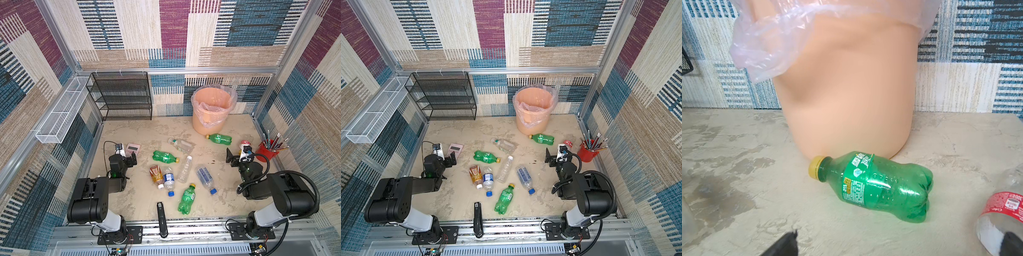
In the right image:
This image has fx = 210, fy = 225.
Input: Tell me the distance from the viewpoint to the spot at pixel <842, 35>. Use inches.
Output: About 8 in.
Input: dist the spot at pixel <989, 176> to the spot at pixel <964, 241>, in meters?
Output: About 0.12 m.
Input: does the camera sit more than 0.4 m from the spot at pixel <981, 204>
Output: no
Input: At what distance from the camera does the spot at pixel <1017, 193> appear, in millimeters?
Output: 175 mm, roughly.
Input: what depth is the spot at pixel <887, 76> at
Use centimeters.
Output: The spot at pixel <887, 76> sits about 26 cm away.
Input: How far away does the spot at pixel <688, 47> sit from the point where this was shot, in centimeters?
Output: Maybe 57 cm.
